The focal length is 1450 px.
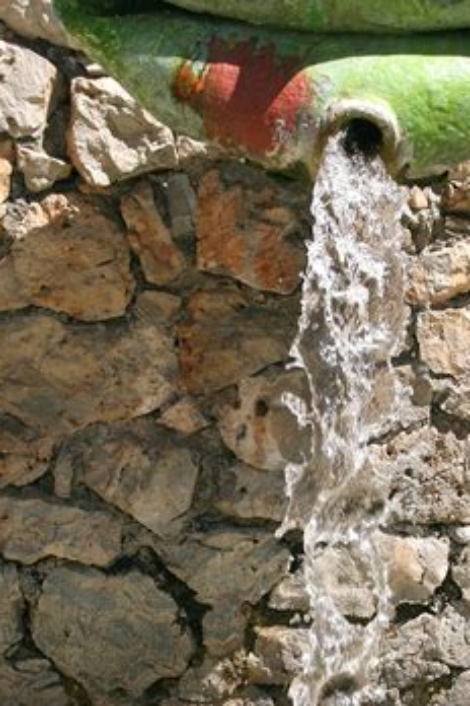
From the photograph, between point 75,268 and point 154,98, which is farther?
point 75,268

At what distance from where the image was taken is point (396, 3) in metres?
2.01

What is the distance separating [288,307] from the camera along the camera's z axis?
8.87 feet

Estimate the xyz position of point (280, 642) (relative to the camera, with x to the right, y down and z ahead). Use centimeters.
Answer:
(8, 54, 270)

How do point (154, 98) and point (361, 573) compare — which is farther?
point (361, 573)

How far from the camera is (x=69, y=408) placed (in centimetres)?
274

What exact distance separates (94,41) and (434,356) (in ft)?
2.85

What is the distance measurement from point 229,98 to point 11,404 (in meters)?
0.93

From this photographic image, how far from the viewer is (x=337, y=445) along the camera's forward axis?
2722 millimetres

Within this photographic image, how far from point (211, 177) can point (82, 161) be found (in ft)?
0.78

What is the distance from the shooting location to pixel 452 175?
2.68 metres

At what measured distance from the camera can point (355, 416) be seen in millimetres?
2672

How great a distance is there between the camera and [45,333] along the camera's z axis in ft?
8.99

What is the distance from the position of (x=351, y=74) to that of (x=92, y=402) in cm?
99

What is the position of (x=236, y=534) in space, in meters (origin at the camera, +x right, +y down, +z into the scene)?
(0.00, 0.34, 2.71)

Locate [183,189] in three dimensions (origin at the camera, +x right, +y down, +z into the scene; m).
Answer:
(-0.09, -0.30, 2.71)

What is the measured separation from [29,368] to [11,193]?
32 cm

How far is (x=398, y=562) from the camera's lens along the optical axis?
2.68 meters

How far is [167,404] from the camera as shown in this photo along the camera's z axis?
274 cm

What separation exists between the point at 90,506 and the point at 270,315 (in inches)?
19.6

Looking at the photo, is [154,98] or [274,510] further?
[274,510]
